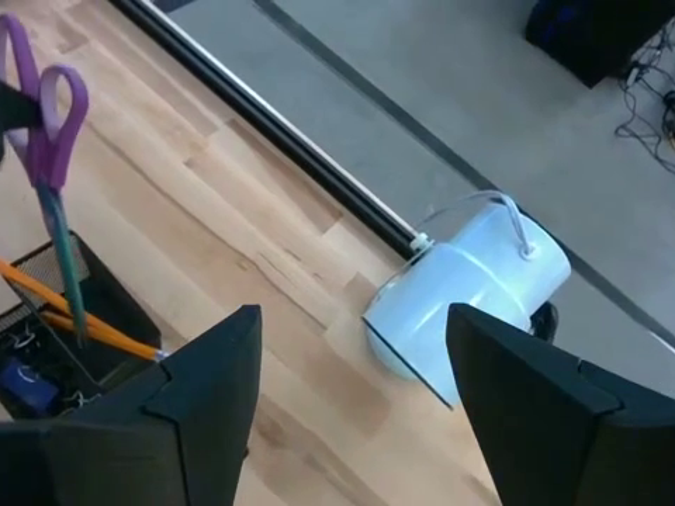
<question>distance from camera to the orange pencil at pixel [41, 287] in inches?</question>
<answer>Roughly 12.9 inches</answer>
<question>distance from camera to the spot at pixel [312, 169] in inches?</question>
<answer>Roughly 20.7 inches</answer>
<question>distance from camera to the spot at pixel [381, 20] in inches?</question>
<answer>Roughly 83.7 inches</answer>
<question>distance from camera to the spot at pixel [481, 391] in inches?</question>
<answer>Roughly 3.6 inches</answer>
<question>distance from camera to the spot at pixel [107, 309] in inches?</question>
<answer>Roughly 15.3 inches</answer>
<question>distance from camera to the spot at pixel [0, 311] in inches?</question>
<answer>Roughly 14.8 inches</answer>
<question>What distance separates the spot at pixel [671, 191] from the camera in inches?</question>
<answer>Roughly 90.4 inches</answer>
